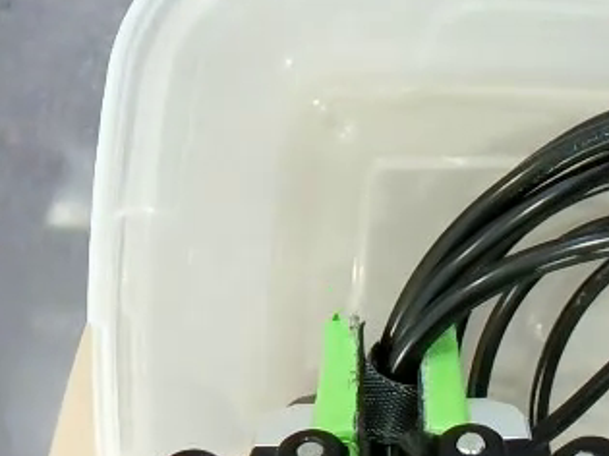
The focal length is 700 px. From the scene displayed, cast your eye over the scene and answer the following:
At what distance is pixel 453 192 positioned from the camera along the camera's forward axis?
23.8 cm

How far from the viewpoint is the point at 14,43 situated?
120.8 cm

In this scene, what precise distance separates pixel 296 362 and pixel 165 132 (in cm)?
11.9

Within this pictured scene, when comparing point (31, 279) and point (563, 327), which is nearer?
point (563, 327)

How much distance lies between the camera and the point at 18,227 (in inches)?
47.92

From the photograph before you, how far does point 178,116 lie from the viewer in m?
0.161

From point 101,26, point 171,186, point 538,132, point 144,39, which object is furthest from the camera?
point 101,26

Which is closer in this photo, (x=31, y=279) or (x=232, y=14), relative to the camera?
(x=232, y=14)

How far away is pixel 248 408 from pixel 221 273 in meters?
0.056

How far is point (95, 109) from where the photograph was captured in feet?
3.869

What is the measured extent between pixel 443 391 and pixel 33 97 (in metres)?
1.223

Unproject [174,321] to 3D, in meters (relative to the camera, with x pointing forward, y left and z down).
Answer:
(0.175, 0.033, 0.024)

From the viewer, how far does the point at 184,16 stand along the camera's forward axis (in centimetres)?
14.7

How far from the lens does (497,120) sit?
9.04 inches

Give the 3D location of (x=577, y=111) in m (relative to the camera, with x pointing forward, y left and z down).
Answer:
(0.223, -0.092, -0.039)

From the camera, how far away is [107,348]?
0.483 ft

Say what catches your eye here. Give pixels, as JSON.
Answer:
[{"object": "clear plastic bin", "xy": [145, 95]}]

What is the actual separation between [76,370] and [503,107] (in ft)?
0.653
